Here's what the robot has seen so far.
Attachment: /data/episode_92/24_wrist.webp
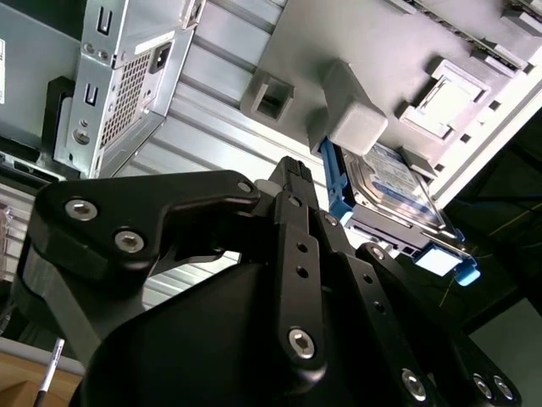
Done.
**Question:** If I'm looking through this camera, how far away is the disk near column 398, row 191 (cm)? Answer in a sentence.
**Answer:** The estimated depth of the disk near column 398, row 191 from the camera is 26.7 centimeters.

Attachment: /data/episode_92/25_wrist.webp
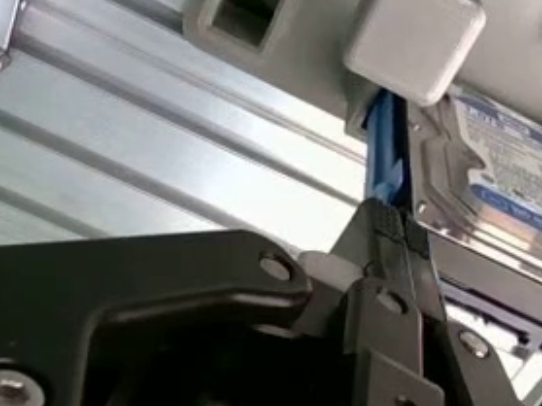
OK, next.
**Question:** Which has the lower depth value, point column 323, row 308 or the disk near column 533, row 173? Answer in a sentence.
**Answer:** Of point column 323, row 308 and the disk near column 533, row 173, nearest the camera position is point column 323, row 308.

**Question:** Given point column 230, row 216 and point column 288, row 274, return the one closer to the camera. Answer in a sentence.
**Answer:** Measured from the camera, the closer of point column 230, row 216 and point column 288, row 274 is point column 288, row 274.

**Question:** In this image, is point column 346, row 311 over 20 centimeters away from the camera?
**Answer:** No.

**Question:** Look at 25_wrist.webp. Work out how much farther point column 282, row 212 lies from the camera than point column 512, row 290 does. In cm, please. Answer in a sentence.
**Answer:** Behind point column 512, row 290, at a greater camera distance, sits point column 282, row 212, by 17.4 centimeters.

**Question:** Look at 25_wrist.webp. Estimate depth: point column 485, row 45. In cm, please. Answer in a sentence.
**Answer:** The distance between the camera and point column 485, row 45 comes out to 33.1 centimeters.

